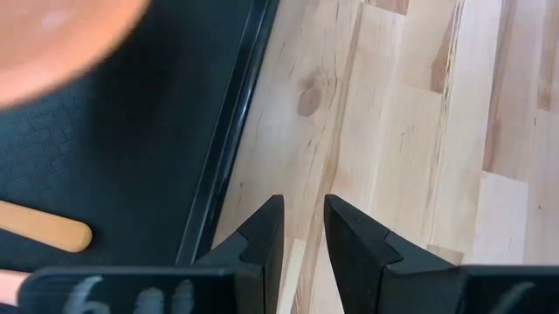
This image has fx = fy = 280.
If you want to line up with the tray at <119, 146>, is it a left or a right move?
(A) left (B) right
(A)
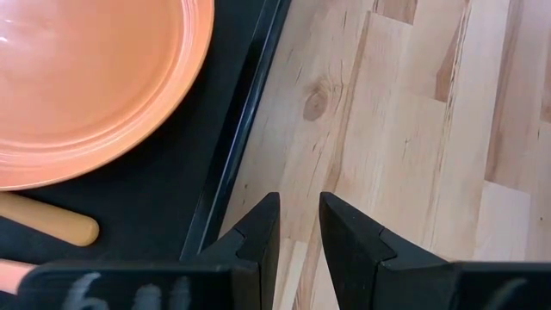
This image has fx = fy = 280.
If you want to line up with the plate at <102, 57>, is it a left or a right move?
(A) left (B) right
(A)
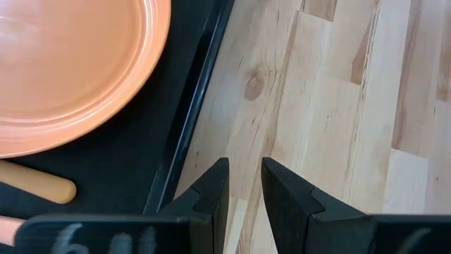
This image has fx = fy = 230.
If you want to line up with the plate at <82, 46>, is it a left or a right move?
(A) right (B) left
(B)
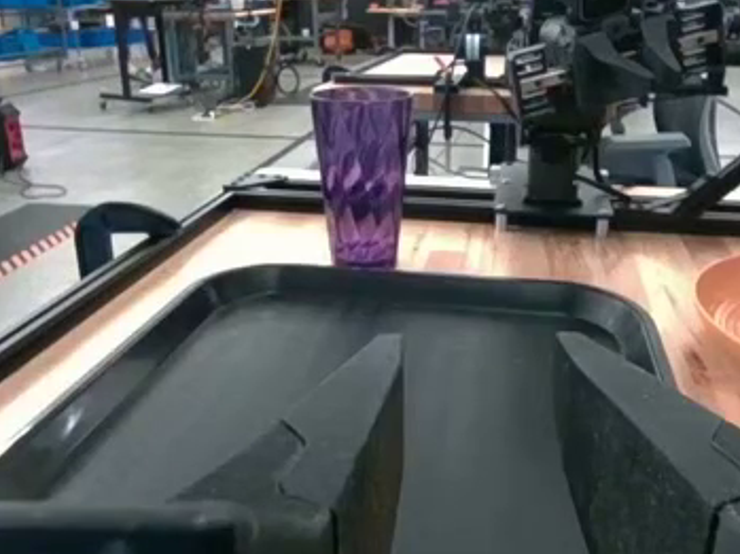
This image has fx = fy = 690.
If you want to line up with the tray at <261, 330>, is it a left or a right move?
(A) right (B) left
(B)
